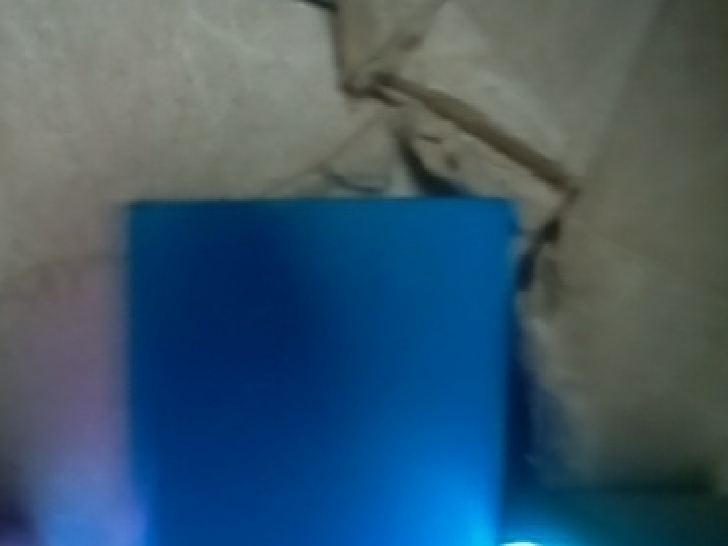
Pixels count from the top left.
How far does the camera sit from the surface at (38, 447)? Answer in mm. 62 millimeters.
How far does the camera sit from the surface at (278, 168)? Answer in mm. 68 millimeters.
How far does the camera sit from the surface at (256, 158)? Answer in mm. 67 millimeters.
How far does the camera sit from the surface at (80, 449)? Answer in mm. 63 millimeters.
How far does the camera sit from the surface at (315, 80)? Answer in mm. 67 millimeters.
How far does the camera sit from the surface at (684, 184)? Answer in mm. 75 millimeters.
